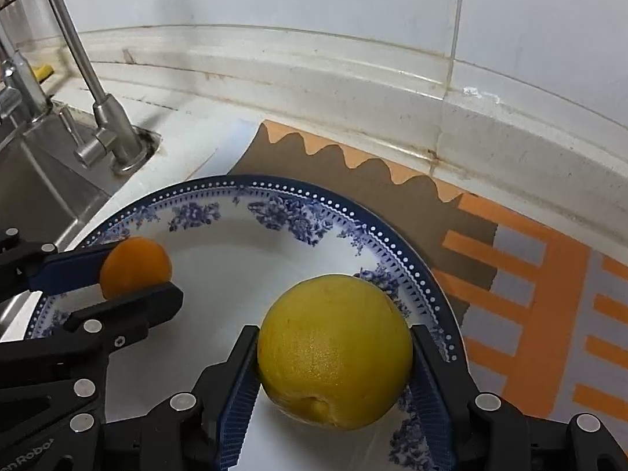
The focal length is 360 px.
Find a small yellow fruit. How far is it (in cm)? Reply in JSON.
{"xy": [333, 341], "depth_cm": 9.5}
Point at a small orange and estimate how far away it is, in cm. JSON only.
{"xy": [140, 263], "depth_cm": 14.3}
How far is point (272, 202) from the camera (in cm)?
18.1
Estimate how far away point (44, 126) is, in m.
0.327
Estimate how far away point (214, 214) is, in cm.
18.2
